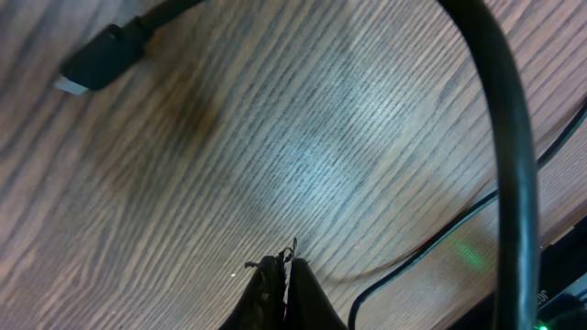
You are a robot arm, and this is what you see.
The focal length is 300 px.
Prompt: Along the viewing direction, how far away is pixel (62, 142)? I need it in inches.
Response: 4.2 in

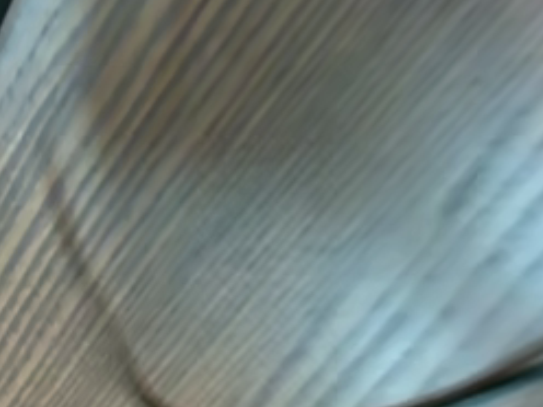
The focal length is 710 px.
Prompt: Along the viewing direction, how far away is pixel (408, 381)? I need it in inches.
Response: 8.1 in

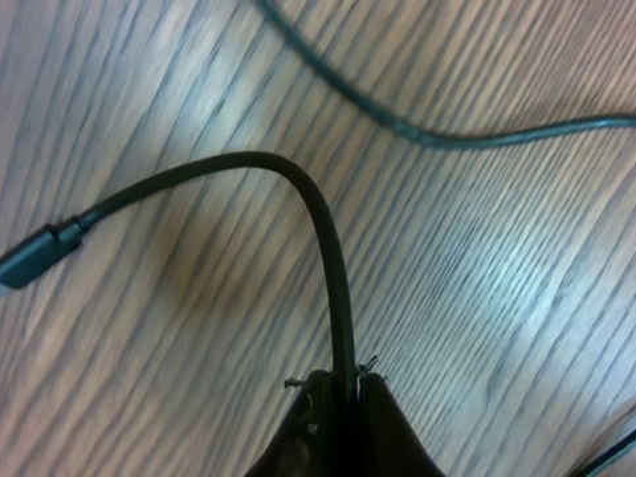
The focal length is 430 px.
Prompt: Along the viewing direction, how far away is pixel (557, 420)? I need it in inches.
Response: 7.1 in

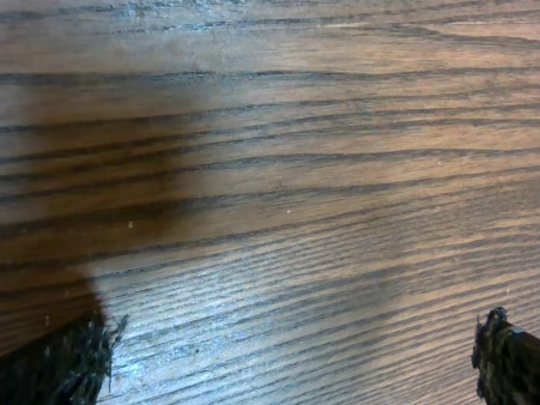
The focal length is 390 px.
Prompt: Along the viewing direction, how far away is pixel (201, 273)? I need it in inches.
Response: 4.2 in

